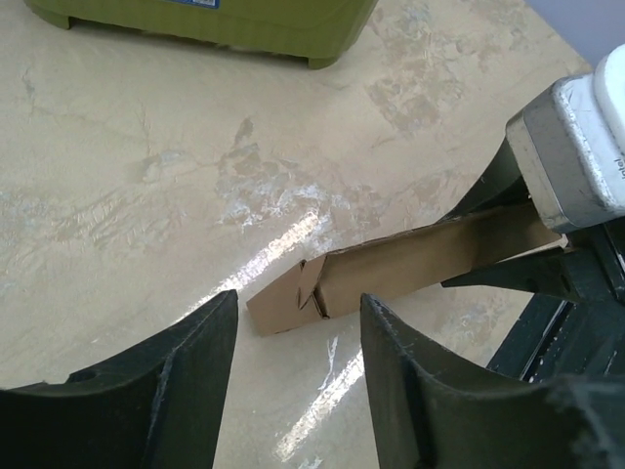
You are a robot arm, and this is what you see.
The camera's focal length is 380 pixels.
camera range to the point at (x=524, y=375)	37 cm
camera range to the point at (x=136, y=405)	6 cm
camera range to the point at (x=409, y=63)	48 cm
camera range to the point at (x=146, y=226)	32 cm
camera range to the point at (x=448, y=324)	37 cm
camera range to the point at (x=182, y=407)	8 cm
